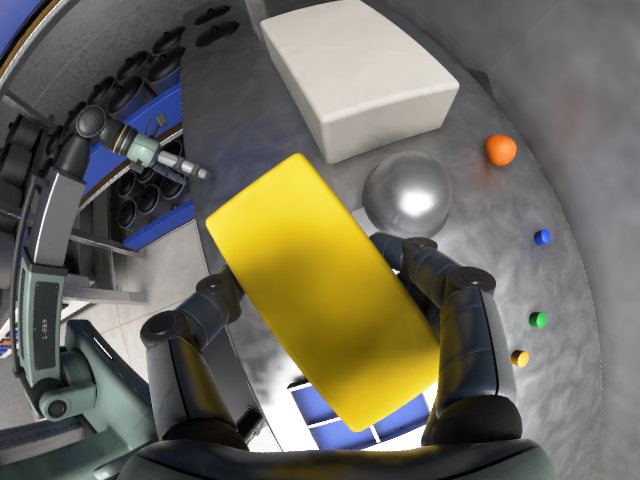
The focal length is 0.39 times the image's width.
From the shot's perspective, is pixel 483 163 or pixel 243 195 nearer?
pixel 243 195

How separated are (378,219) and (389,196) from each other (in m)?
0.048

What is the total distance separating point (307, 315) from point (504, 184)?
0.443m

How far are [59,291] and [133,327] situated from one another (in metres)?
1.414

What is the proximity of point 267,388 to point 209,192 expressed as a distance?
13.49 inches

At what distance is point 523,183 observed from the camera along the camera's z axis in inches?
13.69

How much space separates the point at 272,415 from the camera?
31.2cm

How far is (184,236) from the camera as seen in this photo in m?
1.388

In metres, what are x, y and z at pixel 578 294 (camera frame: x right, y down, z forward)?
(0.513, 0.108, 0.286)

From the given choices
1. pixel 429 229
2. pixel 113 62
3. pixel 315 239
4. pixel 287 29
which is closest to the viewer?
pixel 315 239

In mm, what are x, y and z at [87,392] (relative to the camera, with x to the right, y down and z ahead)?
(-508, 334, 288)

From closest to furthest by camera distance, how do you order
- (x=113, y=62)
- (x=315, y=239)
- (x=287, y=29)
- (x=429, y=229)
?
(x=315, y=239) → (x=429, y=229) → (x=287, y=29) → (x=113, y=62)

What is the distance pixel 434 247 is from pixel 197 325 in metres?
0.100

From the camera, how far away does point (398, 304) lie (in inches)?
3.89

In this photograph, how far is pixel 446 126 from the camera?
38.7cm

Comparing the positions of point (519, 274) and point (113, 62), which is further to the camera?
point (113, 62)

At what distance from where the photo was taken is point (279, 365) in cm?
33.0

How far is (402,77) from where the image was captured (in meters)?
0.280

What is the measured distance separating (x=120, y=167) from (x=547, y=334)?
1.328m

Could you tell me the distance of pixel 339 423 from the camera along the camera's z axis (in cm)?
29.3

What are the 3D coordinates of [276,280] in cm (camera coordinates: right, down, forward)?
(-1.9, 1.7, 10.4)

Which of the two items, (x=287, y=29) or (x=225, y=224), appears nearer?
(x=225, y=224)

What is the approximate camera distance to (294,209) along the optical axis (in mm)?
108
